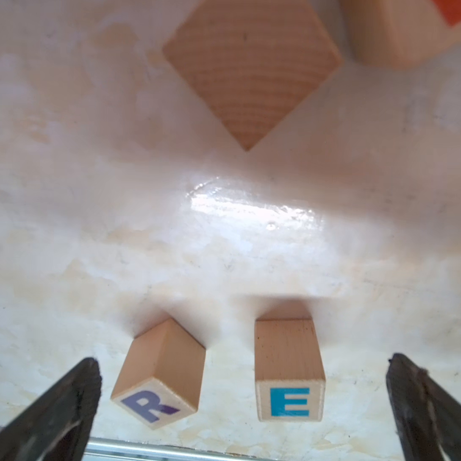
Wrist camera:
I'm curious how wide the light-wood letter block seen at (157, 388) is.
3.9 cm.

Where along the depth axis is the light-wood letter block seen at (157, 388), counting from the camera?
12.2 cm.

